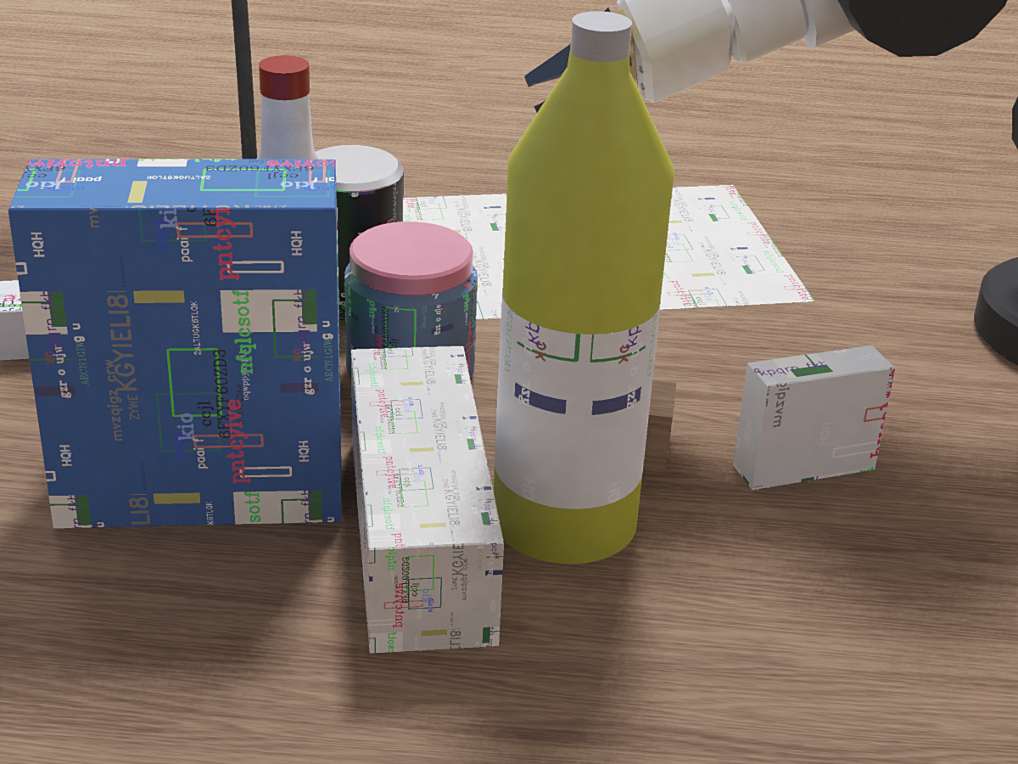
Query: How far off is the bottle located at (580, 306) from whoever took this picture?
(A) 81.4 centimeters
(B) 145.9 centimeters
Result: (A) 81.4 centimeters
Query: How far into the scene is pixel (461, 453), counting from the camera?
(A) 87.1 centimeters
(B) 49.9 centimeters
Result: (A) 87.1 centimeters
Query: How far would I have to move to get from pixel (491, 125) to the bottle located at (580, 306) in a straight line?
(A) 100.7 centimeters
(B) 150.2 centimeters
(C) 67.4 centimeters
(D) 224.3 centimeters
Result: (C) 67.4 centimeters
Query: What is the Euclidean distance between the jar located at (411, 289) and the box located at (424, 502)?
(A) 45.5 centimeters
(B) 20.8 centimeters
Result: (B) 20.8 centimeters
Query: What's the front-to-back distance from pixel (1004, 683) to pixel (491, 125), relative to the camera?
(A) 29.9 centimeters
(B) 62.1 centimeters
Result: (B) 62.1 centimeters
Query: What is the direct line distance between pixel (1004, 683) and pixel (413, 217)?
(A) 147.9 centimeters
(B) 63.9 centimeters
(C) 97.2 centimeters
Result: (B) 63.9 centimeters
